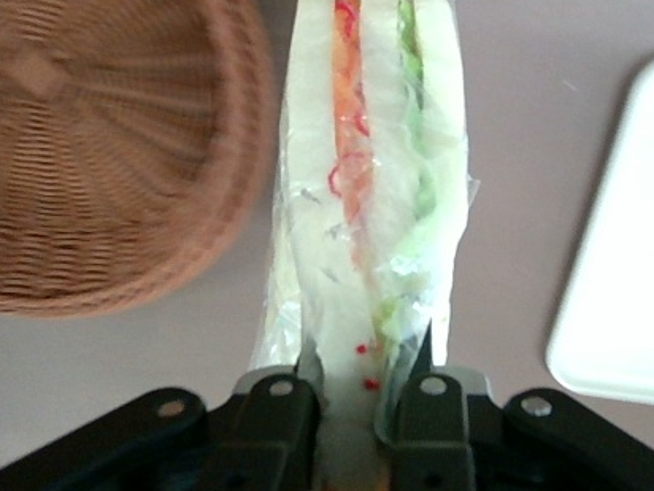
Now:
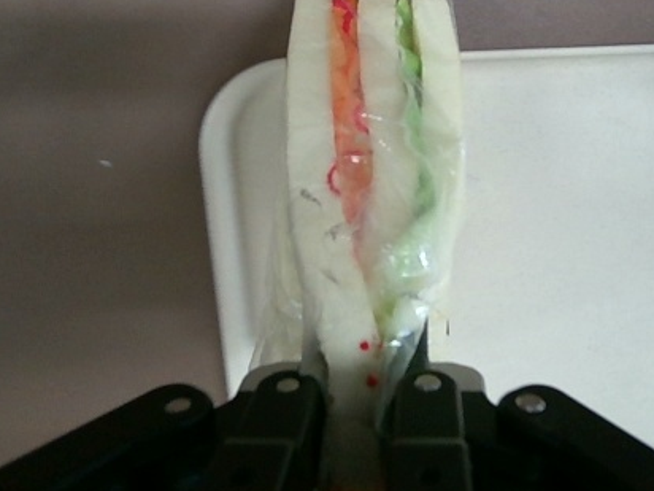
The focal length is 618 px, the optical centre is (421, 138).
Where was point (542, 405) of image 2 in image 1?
on the gripper
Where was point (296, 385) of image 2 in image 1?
on the gripper
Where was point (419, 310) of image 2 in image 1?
moved
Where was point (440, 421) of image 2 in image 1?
on the gripper
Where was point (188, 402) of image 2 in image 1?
on the gripper
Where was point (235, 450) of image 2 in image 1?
on the gripper
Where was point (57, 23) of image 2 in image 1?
out of view
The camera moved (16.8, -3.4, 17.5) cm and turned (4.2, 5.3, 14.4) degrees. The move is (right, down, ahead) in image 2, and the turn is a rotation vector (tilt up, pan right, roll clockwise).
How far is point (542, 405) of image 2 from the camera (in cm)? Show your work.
Match in image 1: it moves with the camera, so can't triangulate
Depth by eye ~ 10.8 cm
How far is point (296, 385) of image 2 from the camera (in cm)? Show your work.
Match in image 1: it moves with the camera, so can't triangulate
Depth by eye ~ 11.7 cm
